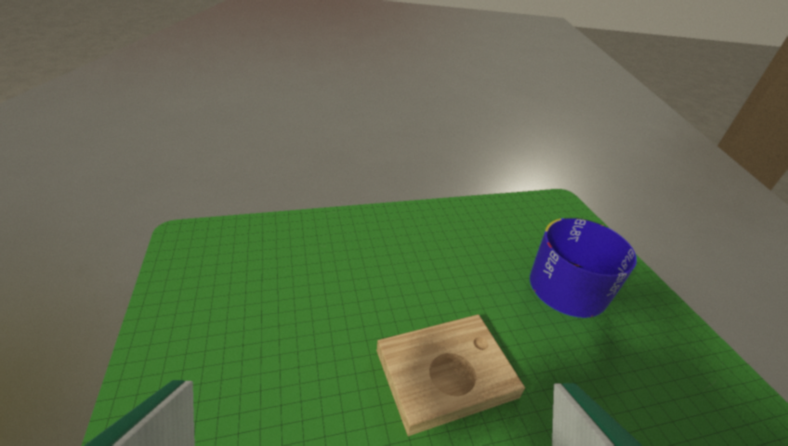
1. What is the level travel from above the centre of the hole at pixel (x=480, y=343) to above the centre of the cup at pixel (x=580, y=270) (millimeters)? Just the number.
96
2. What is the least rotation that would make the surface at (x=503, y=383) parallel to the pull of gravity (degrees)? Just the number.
90
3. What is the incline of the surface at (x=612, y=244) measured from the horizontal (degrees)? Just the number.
89
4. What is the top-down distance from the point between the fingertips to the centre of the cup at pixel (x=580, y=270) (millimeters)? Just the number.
203
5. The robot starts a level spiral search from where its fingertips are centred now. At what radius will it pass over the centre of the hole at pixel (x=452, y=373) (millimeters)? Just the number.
84
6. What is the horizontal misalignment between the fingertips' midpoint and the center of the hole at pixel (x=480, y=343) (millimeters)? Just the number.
110
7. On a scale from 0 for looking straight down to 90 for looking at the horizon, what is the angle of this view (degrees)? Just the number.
52
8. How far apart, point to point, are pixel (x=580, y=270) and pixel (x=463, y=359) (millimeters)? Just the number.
90
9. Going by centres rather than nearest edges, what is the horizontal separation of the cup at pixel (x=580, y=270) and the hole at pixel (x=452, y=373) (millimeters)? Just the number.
122
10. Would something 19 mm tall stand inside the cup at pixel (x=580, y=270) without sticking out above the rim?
yes
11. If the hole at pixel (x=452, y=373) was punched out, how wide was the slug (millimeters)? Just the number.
25
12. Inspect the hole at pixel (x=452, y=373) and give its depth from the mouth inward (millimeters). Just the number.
8
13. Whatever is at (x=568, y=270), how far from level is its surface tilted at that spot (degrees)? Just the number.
90
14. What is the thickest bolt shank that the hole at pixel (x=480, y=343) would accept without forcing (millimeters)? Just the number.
9
